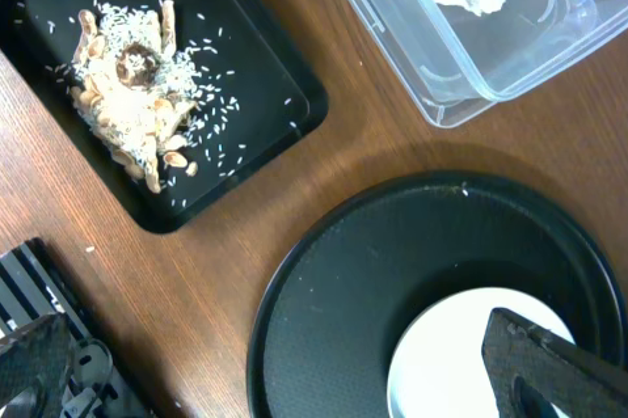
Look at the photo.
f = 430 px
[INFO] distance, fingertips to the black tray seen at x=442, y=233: 34.1 cm
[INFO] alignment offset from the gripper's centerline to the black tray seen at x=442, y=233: 15.1 cm to the right, then 14.7 cm down
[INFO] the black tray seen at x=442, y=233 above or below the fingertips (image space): above
